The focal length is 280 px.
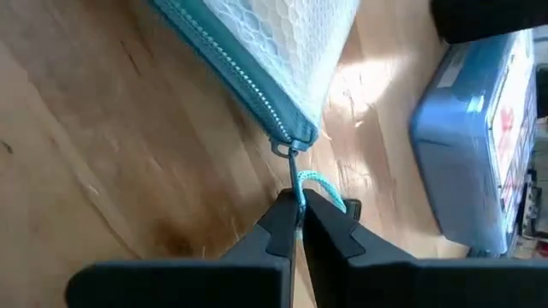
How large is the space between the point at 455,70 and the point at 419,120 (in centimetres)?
5.0

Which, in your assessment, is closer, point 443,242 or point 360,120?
point 360,120

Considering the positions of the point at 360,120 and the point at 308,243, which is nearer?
the point at 308,243

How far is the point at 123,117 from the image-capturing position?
7.1 cm

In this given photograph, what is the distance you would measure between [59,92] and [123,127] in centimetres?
1.5

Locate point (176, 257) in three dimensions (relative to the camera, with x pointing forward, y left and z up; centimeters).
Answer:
(8.3, 2.9, -3.1)

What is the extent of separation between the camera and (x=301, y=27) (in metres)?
0.076

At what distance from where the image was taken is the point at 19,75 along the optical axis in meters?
0.057

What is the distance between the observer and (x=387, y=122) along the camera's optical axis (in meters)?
0.163

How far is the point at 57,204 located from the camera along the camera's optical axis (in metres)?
0.063

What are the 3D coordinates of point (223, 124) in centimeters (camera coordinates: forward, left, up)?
(9.0, 1.6, 1.0)

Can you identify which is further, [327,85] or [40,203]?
[327,85]

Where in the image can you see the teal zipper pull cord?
[329, 188]

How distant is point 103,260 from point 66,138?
0.032m

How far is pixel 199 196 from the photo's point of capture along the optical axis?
0.282ft

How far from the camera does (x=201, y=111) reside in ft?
0.279

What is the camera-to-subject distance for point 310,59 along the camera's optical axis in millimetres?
80

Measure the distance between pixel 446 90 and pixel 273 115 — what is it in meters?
0.160
